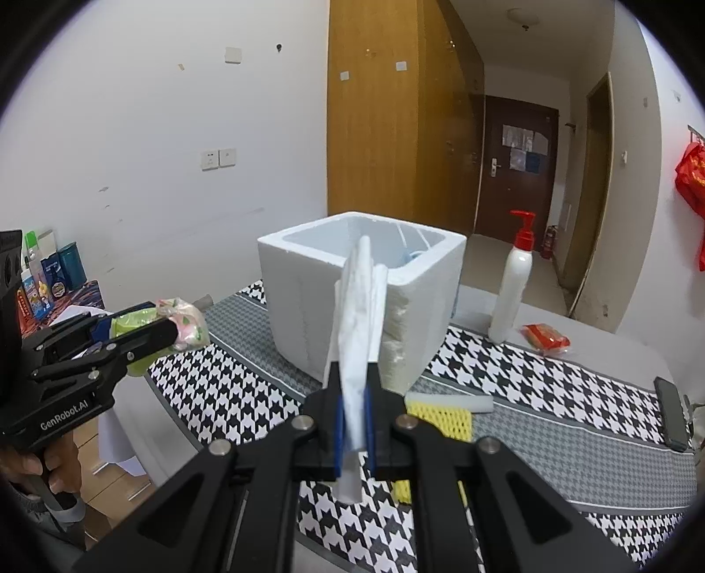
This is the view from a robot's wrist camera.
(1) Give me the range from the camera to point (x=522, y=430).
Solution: ~234 millimeters
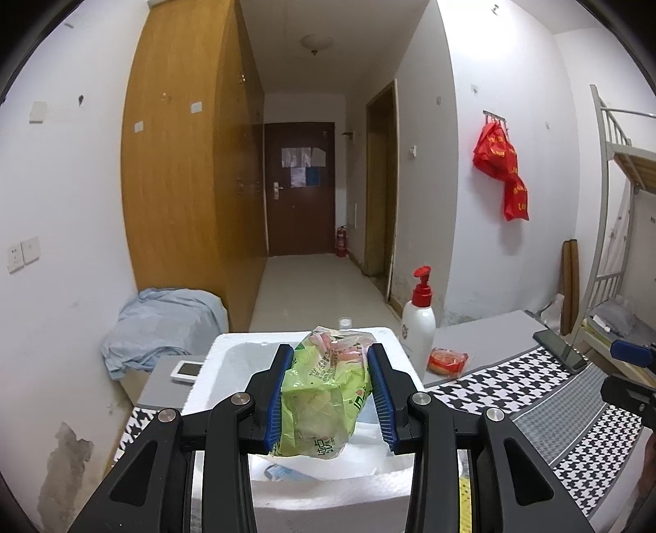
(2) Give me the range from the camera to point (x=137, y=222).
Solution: ~1054 millimeters
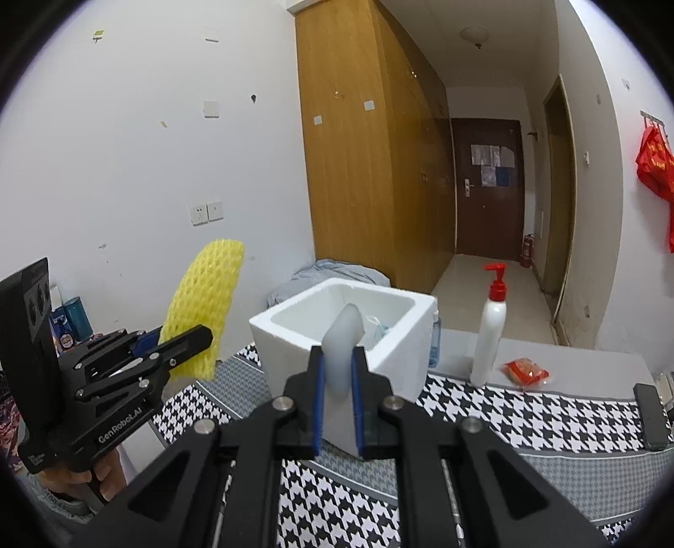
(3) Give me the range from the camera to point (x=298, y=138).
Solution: ~1442 millimeters
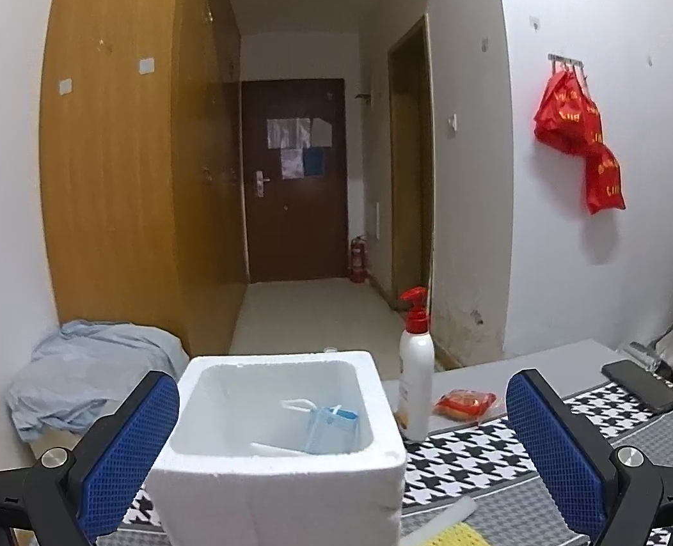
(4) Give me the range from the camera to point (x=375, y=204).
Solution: ~3443 millimeters
